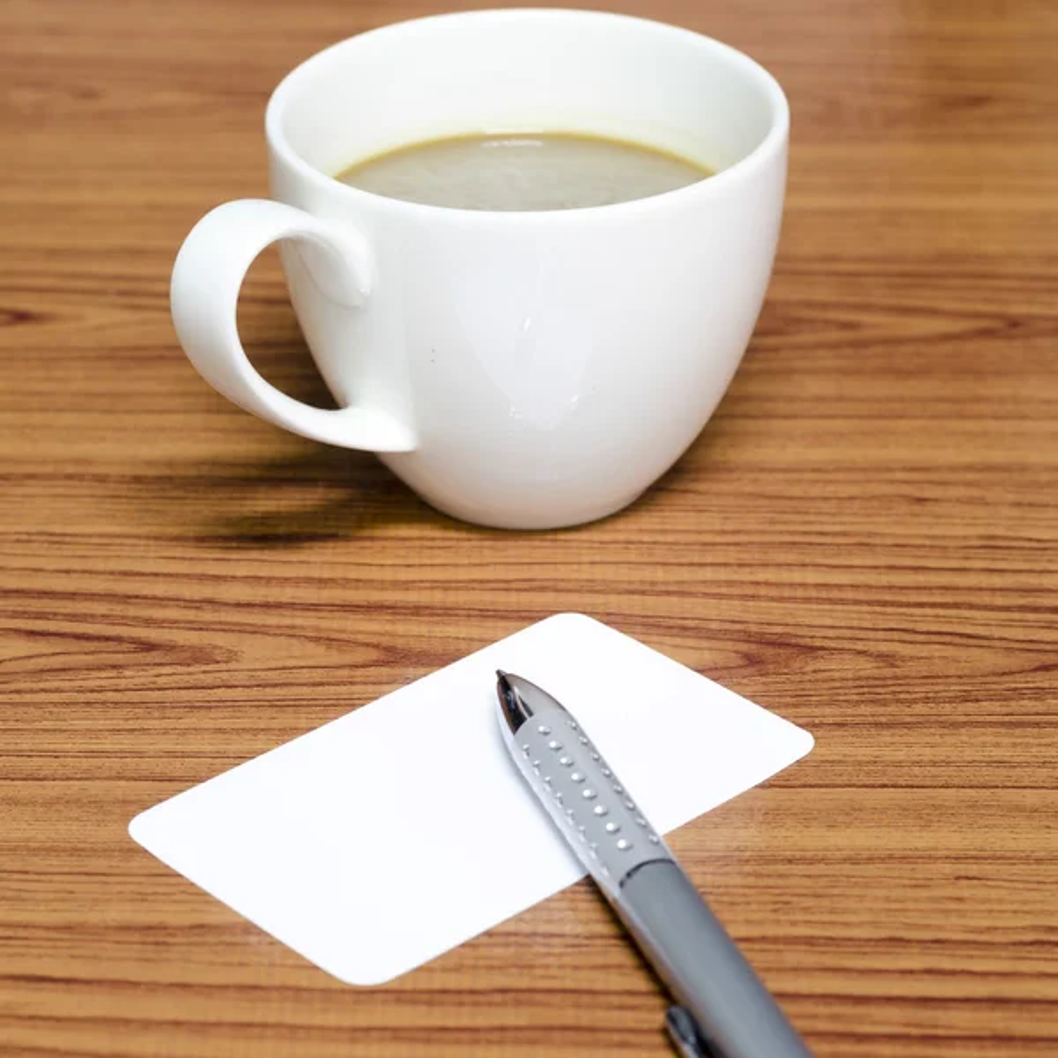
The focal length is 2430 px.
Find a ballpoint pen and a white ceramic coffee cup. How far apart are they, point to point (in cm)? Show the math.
Ballpoint pen: at (644, 886), depth ≈ 32.6 cm
White ceramic coffee cup: at (505, 291), depth ≈ 37.7 cm
Offset in the image plane ≈ 8.7 cm
Depth offset = 37.7 − 32.6 = 5.1 cm
Straight-line distance = √(offset in the image plane² + depth offset²) = √(8.7² + 5.1²) = 10.1 cm
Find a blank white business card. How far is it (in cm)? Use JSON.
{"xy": [452, 799], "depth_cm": 35.7}
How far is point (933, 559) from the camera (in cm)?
41.2
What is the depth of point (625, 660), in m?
0.385
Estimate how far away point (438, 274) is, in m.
0.378
